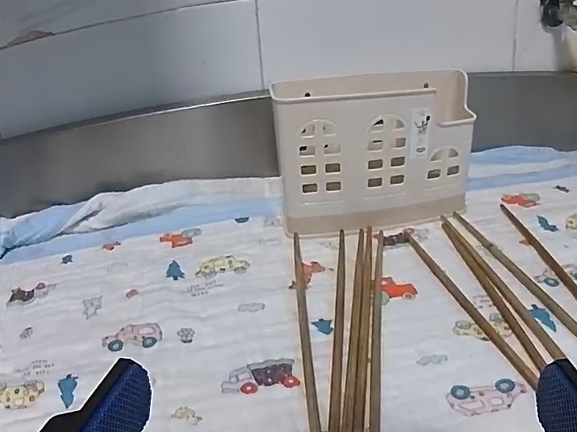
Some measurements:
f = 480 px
For the cream house-shaped utensil holder @ (370, 151), the width is 188 mm.
The camera depth at the cream house-shaped utensil holder @ (370, 151) is 435 mm.
